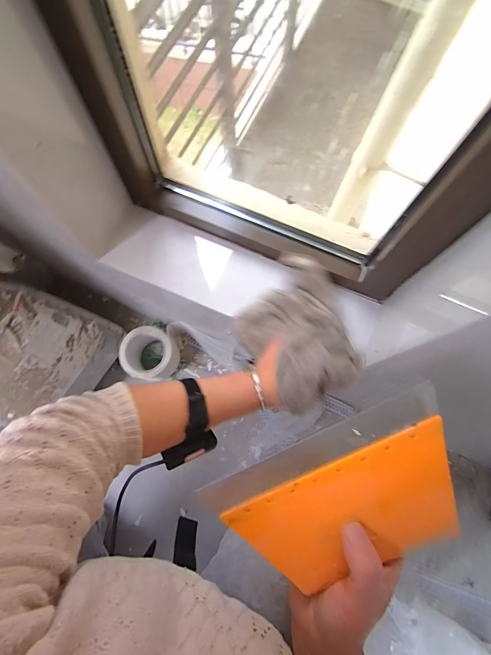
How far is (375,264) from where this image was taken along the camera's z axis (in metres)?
0.444

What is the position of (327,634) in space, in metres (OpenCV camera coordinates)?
(0.060, 0.224, 0.234)

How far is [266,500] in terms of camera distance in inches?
9.08

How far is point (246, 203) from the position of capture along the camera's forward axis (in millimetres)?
643

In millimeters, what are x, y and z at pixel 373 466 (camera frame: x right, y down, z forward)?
(88, 96, 221)

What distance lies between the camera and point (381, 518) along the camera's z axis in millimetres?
235

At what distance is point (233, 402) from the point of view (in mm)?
403

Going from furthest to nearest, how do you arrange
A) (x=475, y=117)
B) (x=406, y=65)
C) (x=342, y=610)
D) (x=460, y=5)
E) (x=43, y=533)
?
(x=406, y=65) → (x=460, y=5) → (x=475, y=117) → (x=342, y=610) → (x=43, y=533)

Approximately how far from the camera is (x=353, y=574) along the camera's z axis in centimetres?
21.8

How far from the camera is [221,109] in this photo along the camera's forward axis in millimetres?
1276

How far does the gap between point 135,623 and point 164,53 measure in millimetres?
1107

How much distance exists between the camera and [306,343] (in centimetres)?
42.5

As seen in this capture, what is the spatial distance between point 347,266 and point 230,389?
26.5cm

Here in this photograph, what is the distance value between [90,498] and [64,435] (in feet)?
0.178

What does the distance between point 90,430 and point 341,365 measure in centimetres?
30.7

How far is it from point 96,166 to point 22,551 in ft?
1.422

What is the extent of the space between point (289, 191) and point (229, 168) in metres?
0.347

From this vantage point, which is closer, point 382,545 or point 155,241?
point 382,545

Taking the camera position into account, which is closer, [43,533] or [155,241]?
[43,533]

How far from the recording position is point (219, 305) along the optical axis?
509 mm

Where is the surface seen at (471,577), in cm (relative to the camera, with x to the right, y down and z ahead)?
(46.6, 51.3, 66.1)

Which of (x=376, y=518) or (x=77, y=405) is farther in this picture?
(x=77, y=405)

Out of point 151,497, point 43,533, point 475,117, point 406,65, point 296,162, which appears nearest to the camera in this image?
point 43,533
